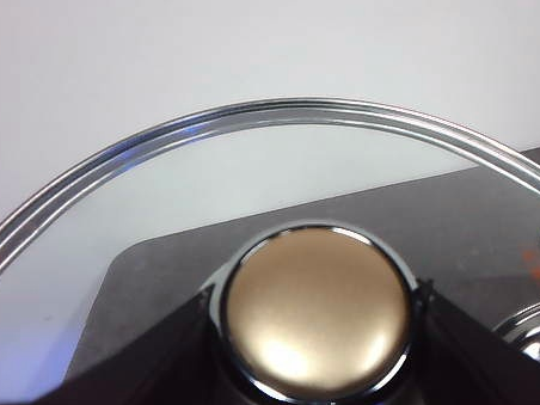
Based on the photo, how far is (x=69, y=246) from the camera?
938 mm

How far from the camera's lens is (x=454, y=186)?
2.720ft

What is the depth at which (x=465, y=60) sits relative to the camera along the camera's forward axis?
29.28 inches

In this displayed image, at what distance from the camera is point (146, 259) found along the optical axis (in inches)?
35.34

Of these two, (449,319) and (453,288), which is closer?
(449,319)

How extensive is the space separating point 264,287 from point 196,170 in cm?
76.5

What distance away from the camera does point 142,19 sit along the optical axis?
70.4 centimetres

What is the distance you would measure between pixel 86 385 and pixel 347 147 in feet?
2.558

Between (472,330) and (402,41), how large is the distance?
0.688 m

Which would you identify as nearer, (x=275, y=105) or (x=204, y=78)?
(x=275, y=105)

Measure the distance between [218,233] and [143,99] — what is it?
25.6cm

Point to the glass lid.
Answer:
(284, 158)

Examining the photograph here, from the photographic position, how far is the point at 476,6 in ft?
2.303

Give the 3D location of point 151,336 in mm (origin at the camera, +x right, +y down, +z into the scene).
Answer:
(-22, 25, 104)

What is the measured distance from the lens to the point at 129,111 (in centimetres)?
76.6

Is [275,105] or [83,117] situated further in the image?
[83,117]

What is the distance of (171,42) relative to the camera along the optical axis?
72.0 centimetres

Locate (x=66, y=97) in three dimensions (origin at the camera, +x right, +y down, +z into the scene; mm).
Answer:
(-271, -141, 751)
